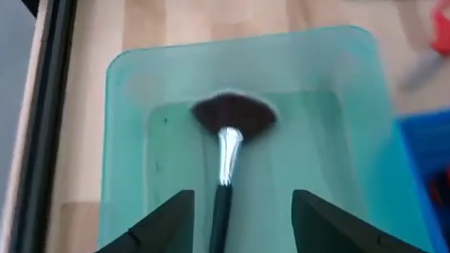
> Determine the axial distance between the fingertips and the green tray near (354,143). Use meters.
0.149 metres
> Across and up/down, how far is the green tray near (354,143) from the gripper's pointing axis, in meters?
0.100 metres to the right / 0.031 metres down
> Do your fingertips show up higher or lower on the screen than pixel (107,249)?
higher
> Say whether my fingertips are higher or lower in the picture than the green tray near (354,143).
lower
